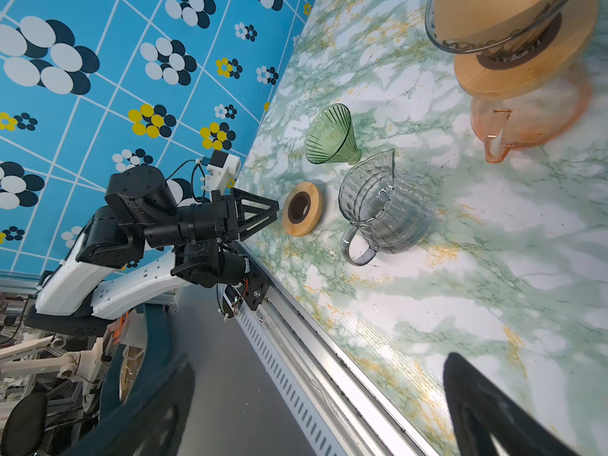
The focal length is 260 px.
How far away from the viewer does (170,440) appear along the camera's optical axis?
85 millimetres

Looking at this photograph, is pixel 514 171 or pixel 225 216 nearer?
pixel 514 171

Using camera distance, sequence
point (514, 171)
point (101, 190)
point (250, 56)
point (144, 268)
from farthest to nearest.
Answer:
point (250, 56) > point (101, 190) > point (144, 268) > point (514, 171)

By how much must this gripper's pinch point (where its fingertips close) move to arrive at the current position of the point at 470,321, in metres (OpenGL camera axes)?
(0.176, -0.047, -0.172)

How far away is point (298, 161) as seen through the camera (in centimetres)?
56.7

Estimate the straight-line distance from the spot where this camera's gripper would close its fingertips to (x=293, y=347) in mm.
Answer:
368

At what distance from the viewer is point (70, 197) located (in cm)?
63.6

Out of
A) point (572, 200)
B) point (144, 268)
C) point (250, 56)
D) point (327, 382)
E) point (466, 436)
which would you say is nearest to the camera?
point (466, 436)

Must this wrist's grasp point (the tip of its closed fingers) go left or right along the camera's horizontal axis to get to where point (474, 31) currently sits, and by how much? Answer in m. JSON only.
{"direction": "right", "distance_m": 0.118}

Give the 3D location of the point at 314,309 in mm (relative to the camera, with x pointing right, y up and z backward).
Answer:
(20, -127, -427)

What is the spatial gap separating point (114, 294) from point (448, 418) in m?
0.587

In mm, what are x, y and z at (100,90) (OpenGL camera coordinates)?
(-457, 291, -595)

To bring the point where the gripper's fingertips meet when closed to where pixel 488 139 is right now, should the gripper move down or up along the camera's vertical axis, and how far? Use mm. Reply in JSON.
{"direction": "up", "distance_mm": 129}

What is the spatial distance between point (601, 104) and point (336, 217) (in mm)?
331

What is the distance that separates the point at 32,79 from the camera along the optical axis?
0.538 metres

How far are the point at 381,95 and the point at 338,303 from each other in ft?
1.129

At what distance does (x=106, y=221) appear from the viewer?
399 mm

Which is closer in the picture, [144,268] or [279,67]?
[144,268]

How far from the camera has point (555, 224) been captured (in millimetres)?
236

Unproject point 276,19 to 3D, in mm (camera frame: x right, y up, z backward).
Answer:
(-78, 579, -742)

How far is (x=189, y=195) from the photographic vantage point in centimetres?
78.2

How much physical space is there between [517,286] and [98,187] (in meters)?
0.844

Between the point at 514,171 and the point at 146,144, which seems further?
the point at 146,144

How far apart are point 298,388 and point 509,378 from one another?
28.5 centimetres

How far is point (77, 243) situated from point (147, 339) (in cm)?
36.6

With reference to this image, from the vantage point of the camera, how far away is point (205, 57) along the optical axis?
681 mm

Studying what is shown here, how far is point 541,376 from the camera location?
0.719 ft
